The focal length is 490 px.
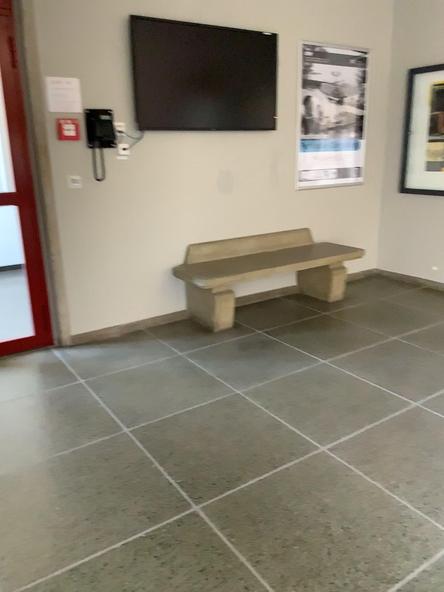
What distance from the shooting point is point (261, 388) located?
9.36 ft

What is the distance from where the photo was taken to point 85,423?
8.25ft

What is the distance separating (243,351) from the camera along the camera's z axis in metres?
3.36

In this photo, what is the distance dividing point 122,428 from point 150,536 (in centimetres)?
76

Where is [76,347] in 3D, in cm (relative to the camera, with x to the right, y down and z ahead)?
(-103, 41, 353)

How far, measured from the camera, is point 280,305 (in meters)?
4.25

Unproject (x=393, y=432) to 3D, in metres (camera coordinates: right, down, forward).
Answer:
(0.83, 0.69, 2.38)

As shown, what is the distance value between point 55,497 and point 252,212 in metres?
2.90

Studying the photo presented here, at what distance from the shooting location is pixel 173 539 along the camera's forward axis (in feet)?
5.79

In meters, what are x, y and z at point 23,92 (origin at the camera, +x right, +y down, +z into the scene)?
(-1.22, -1.21, 3.04)

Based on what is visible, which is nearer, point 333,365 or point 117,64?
point 333,365

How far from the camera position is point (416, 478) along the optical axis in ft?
6.74

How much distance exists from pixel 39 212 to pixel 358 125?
306 centimetres

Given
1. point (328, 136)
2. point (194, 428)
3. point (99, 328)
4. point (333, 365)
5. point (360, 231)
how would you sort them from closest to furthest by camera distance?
point (194, 428), point (333, 365), point (99, 328), point (328, 136), point (360, 231)

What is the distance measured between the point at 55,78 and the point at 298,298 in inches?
102

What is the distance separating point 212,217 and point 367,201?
1771mm

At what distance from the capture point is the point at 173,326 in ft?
12.6

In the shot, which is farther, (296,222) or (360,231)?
(360,231)

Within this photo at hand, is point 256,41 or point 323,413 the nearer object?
point 323,413

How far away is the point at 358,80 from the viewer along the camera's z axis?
4594 millimetres

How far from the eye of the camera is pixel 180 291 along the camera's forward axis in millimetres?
4023

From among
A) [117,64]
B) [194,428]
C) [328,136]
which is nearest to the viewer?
[194,428]

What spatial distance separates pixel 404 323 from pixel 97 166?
2.54m
